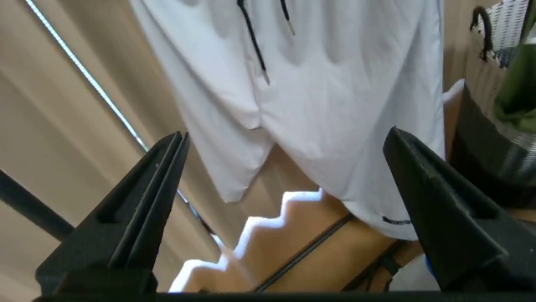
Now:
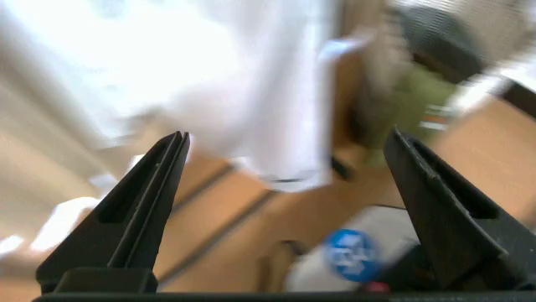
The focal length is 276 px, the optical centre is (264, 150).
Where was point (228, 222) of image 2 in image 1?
[335, 281]
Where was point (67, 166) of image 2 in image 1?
[190, 221]
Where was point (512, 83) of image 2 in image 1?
out of view
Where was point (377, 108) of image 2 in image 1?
[491, 142]
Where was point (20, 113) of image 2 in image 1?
hidden
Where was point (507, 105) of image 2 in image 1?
out of view
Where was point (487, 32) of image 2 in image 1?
out of view
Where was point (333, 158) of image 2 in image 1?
hidden
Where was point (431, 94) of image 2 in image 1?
out of view
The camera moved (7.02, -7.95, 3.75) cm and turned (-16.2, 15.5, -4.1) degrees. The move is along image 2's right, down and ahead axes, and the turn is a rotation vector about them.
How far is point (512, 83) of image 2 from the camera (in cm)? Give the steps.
Match in image 1: out of view, so can't triangulate
Depth ≈ 105.4 cm
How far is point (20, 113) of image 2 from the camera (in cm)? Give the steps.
Match in image 1: hidden, so can't triangulate
Depth ≈ 54.5 cm
